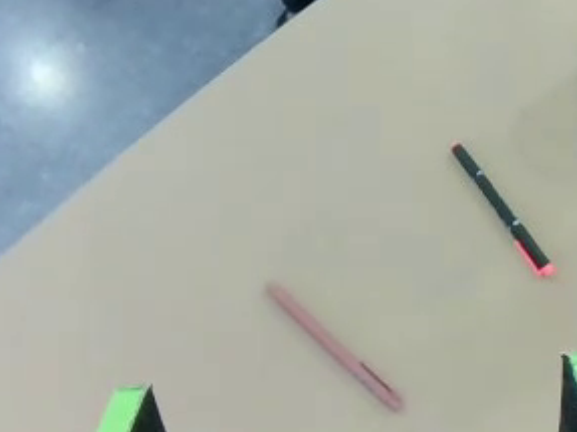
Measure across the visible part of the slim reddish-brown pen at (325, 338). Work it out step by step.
Physical size ≈ 14.4 cm
Edge pixels: (267, 284), (401, 409)
Size in the image = √((401 - 267)² + (409 - 284)²) = 183 px
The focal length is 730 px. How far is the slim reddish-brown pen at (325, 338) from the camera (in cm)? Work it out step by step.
Depth = focal length · physical size / size in the image = 730 · 14.4 / 183 = 57.4 cm
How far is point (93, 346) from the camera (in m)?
0.564
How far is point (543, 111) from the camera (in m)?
0.629
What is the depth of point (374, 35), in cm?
67.0
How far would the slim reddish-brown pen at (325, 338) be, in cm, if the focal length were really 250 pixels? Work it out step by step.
Depth = focal length · physical size / size in the image = 250 · 14.4 / 183 = 19.7 cm
